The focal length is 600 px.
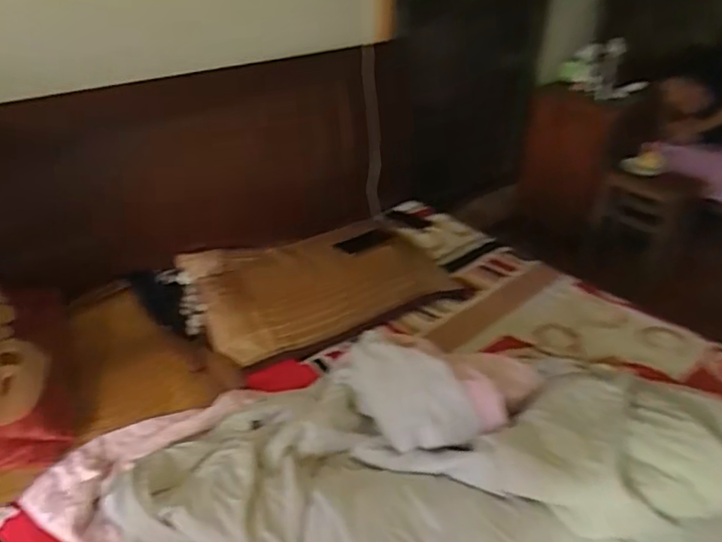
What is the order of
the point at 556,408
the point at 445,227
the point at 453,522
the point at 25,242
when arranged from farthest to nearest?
the point at 445,227
the point at 25,242
the point at 556,408
the point at 453,522

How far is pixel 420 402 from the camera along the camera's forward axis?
106.7cm

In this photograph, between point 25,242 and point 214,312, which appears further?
point 214,312

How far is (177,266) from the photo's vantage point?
1450 millimetres

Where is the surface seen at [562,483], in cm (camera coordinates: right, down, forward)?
(30.7, 32.4, 93.0)

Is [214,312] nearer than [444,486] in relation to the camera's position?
No

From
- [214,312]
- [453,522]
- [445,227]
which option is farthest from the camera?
[445,227]

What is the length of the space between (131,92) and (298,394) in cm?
74.9

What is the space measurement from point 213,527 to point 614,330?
109.0cm

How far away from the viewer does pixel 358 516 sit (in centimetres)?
90.5

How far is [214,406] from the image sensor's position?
1.102m

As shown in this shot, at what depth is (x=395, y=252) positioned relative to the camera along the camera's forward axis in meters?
1.590

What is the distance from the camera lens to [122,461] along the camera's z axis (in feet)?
3.319

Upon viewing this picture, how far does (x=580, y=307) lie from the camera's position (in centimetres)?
158.5

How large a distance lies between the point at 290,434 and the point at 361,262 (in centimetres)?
62.1

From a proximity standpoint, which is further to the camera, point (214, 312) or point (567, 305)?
point (567, 305)

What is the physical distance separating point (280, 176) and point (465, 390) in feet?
2.640

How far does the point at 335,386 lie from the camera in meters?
1.164

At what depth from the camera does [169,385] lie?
1.144 meters

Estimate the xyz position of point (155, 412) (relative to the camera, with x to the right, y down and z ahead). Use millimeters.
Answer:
(-382, 261, 1105)

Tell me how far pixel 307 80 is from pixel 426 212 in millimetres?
681

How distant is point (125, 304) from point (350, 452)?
58.3 centimetres

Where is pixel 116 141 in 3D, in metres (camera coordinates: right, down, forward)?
(-0.556, -0.293, 1.334)
